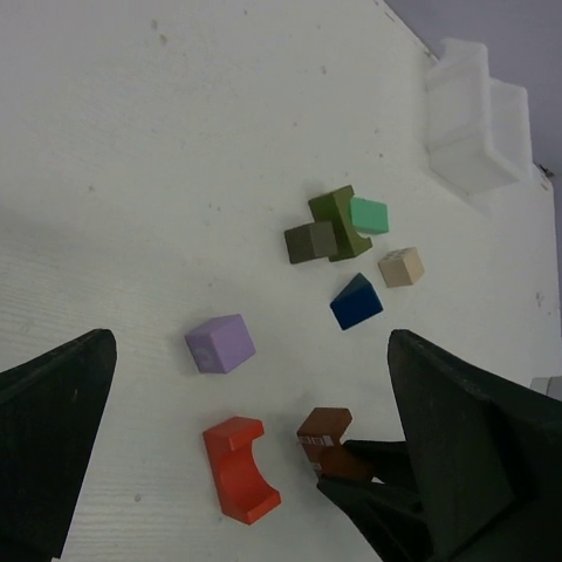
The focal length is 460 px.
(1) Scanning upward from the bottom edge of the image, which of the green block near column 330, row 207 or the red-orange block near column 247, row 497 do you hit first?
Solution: the red-orange block
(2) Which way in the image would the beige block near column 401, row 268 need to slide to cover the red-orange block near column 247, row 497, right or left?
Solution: left
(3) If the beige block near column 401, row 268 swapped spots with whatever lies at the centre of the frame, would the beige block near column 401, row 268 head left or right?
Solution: left
